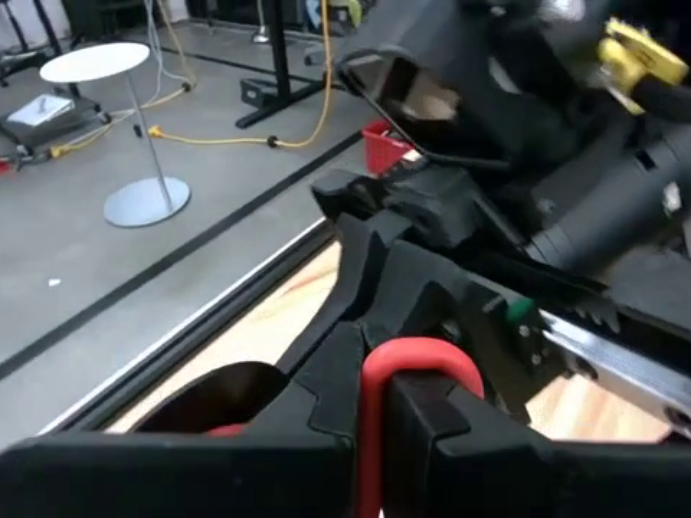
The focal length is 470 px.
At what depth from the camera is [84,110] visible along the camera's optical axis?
2.77 metres

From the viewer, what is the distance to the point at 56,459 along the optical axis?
33 millimetres

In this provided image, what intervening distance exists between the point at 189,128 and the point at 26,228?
3.319ft

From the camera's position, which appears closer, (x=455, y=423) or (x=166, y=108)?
(x=455, y=423)

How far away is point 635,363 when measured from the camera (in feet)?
0.35

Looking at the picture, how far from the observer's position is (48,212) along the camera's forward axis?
2007mm

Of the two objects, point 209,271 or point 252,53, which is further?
point 252,53

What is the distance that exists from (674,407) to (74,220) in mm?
2247

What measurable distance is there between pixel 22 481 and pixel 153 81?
11.520 ft

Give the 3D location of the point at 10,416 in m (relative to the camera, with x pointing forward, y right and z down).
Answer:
(1.267, -0.979, 0.462)

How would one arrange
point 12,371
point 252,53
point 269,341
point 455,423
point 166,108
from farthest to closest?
1. point 252,53
2. point 166,108
3. point 12,371
4. point 269,341
5. point 455,423

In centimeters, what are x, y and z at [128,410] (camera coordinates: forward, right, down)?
(35.5, -17.3, 12.1)

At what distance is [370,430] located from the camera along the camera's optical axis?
81 millimetres

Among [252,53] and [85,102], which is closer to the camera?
[85,102]

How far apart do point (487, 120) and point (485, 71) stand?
0.01 metres

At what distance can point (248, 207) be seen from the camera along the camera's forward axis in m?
1.96

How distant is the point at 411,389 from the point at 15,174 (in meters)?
2.84

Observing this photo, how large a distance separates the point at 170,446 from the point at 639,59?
0.484ft

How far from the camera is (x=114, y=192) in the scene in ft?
6.86

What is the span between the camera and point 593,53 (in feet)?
0.41

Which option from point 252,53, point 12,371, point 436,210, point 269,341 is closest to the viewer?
point 436,210

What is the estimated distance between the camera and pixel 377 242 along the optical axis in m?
0.13

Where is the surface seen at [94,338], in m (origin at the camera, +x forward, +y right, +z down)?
(1.472, -0.834, 0.266)
